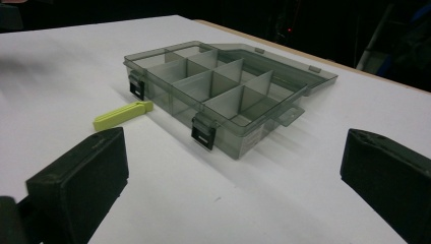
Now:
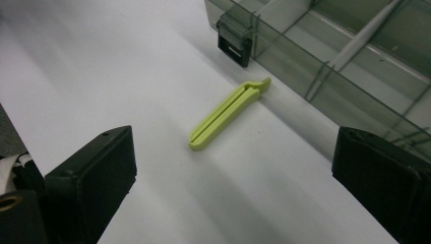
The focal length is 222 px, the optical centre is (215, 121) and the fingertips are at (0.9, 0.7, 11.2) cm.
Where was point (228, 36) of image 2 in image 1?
[133, 81]
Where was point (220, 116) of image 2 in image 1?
[115, 113]
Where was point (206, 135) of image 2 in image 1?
[105, 118]
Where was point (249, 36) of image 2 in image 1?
[142, 80]
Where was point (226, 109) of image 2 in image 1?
[121, 111]
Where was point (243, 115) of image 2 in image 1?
[133, 119]
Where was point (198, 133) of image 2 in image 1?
[100, 118]
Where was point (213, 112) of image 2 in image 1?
[112, 111]
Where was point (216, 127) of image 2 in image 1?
[112, 116]
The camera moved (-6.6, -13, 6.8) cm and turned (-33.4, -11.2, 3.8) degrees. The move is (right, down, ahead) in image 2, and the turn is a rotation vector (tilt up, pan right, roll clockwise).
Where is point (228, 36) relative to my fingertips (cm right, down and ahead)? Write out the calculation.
Same point in image 1: (133, 81)
Lens distortion: small
Without the rotation = (133, 81) rotated by (33.4, 11.2, -3.8) degrees = (154, -75)
Disparity in y = -75 - 36 = -111 px
Pixels from centre = -75 - 121 = -196 px
Depth = (focal length * move down - pixels from centre * move ahead) / disparity = (222 * (-13) - (-196) * 6.8) / (-111) = (-2886 - (-1332.8)) / (-111) = -1553.2 / (-111) = 14.0 cm
Right of the camera = (x - centre x) * depth / focal length = (228 - 215) * 14.0 / 222 = 0.8 cm
Down from the camera = (y - centre y) * depth / focal length = (36 - 121) * 14.0 / 222 = -5.4 cm
From the fingertips = (right, down, depth) - fingertips = (0.8, -5.4, 14.0) - (0.9, 0.7, 11.2) = (-0.1, -6.1, 2.8) cm
Would closing now pinch that exact spot? no
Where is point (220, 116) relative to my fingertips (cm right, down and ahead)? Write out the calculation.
Same point in image 1: (115, 113)
Lens distortion: small
Without the rotation = (115, 113) rotated by (33.4, 11.2, -3.8) degrees = (145, -24)
Disparity in y = -24 - 116 = -140 px
Pixels from centre = -24 - 121 = -145 px
Depth = (focal length * move down - pixels from centre * move ahead) / disparity = (222 * (-13) - (-145) * 6.8) / (-140) = (-2886 - (-986)) / (-140) = -1900 / (-140) = 13.6 cm
Right of the camera = (x - centre x) * depth / focal length = (220 - 215) * 13.6 / 222 = 0.3 cm
Down from the camera = (y - centre y) * depth / focal length = (116 - 121) * 13.6 / 222 = -0.3 cm
From the fingertips = (right, down, depth) - fingertips = (0.3, -0.3, 13.6) - (0.9, 0.7, 11.2) = (-0.6, -1.0, 2.4) cm
Would closing now pinch that exact spot? no
